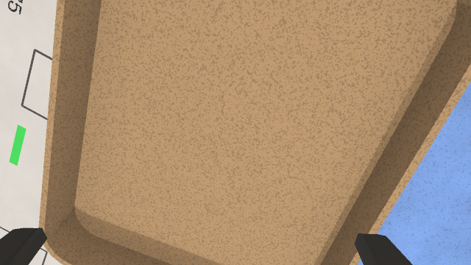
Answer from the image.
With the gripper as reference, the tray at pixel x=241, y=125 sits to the right.
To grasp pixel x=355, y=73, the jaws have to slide right.
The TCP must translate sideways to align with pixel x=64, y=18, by 10 cm left.
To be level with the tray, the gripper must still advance 13 cm.
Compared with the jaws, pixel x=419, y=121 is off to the right.
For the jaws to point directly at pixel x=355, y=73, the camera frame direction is up.
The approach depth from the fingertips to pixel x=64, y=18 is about 12 cm.
